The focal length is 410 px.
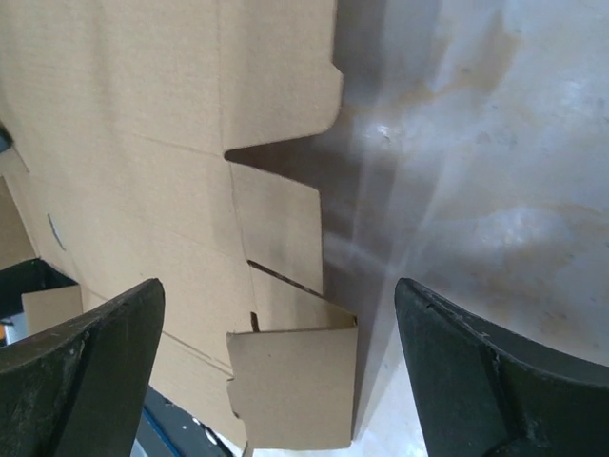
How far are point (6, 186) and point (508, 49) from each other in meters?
0.31

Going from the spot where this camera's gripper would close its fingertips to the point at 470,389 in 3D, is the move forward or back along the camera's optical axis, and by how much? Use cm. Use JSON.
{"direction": "back", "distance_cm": 5.8}

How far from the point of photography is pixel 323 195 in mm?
174

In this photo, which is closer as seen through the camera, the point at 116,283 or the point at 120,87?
the point at 120,87

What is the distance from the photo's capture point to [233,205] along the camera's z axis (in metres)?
0.16

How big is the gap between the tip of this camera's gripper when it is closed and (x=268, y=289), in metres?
0.03

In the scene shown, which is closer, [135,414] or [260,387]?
[135,414]

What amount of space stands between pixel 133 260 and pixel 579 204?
0.693 feet

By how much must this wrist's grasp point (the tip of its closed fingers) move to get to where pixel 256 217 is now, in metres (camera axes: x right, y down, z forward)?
(-0.009, -0.026, 0.008)

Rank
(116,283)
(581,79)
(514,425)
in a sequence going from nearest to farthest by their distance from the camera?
1. (514,425)
2. (581,79)
3. (116,283)

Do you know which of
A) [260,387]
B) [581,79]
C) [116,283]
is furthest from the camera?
[116,283]

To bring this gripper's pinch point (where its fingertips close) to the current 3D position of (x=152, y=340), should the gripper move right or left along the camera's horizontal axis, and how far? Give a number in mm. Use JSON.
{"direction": "left", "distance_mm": 41}

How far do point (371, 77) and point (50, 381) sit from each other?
0.13 metres

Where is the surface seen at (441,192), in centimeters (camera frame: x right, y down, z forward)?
(4.6, -1.2, 14.0)

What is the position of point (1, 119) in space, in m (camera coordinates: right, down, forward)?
(-0.181, -0.065, 0.237)

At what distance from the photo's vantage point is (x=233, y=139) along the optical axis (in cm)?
14.4

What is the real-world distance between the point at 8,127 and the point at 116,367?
0.21 metres

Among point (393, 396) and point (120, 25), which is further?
point (393, 396)

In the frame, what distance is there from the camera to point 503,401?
77 millimetres

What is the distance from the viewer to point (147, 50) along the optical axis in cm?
14.9

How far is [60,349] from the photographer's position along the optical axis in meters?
0.08

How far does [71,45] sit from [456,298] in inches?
7.31

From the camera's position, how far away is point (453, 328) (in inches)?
3.94

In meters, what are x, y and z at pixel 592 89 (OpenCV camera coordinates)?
(0.073, -0.035, 0.106)

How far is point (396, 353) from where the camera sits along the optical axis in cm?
16.9

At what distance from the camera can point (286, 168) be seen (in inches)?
7.27

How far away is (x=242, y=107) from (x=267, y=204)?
0.04 meters
